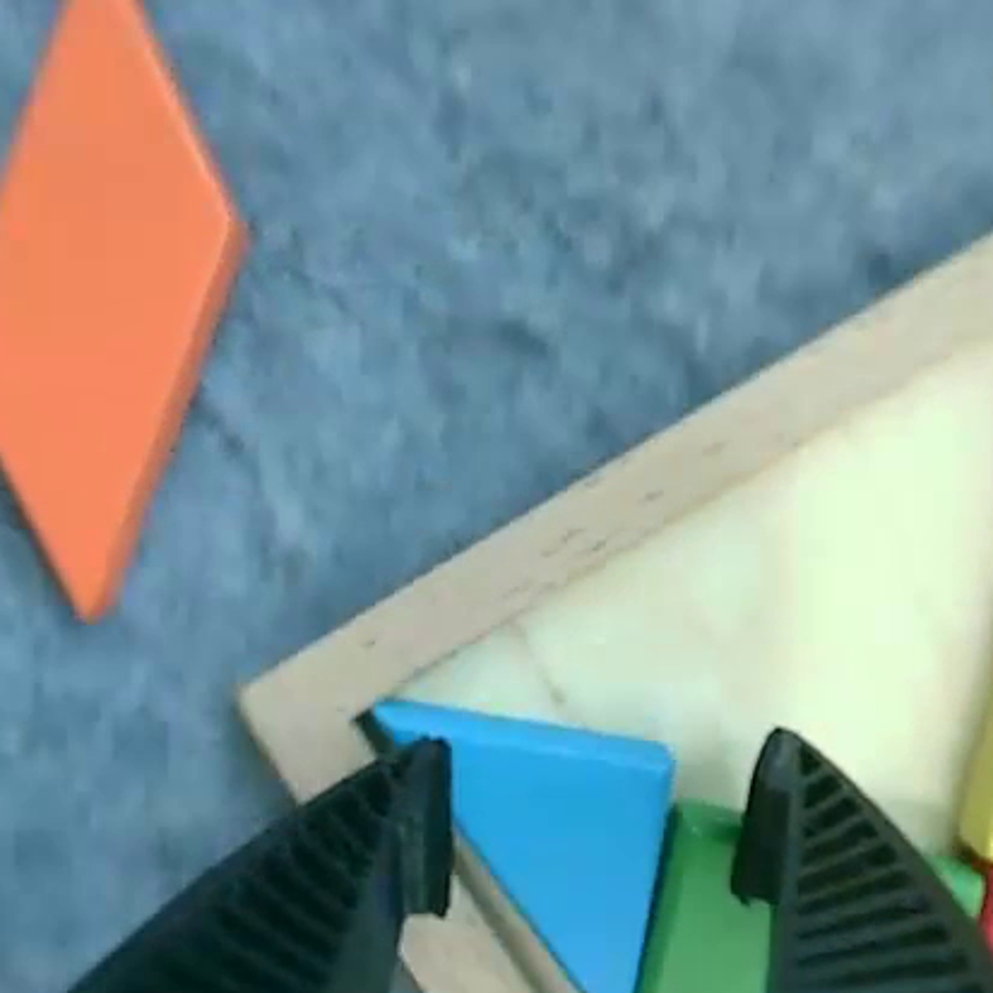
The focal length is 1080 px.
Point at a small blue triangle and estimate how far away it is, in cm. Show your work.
Position in the image: (556, 806)
Endpoints: (496, 877), (666, 751)
Size in the image = √((666 − 496)² + (877 − 751)²) = 212 px
Real size ≈ 2.4 cm
Depth = focal length × real size / size in the image = 1080 × 2.4 / 212 = 12.2 cm
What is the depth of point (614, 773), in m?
0.12
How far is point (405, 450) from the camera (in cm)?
12.8
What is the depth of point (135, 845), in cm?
13.1
